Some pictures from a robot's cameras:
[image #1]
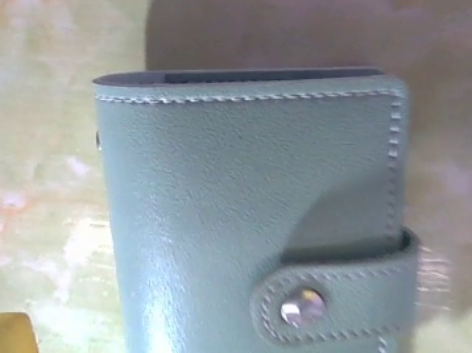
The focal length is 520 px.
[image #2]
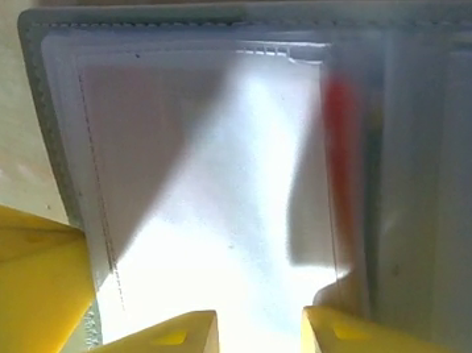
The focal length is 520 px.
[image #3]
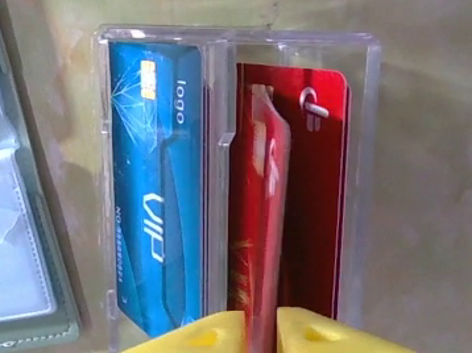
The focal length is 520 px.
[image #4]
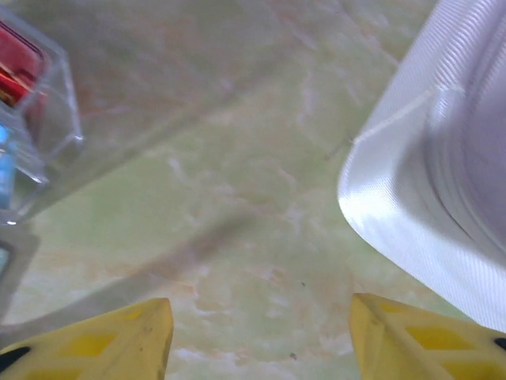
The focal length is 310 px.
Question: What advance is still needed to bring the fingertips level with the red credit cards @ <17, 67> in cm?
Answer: Measured along the approach axis, the fingertips are short of the red credit cards @ <17, 67> by 7.1 cm.

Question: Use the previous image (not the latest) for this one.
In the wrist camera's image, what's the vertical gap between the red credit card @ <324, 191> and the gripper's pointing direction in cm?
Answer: In the gripper frame, the vertical correction needed to align with the red credit card @ <324, 191> is 0.9 cm up.

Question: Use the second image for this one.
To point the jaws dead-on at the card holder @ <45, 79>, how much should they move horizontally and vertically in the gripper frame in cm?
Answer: Aiming the tool tip at the card holder @ <45, 79> without moving forward requires 5.1 cm to the left and 3.2 cm up.

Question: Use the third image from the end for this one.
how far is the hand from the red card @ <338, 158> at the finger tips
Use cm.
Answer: The separation between the fingertips and the red card @ <338, 158> measures 3.5 cm.

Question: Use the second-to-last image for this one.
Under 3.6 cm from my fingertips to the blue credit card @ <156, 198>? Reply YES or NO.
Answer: NO

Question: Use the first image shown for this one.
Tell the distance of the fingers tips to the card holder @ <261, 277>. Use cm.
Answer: The card holder @ <261, 277> sits 2.5 cm from the gripper's fingertips.

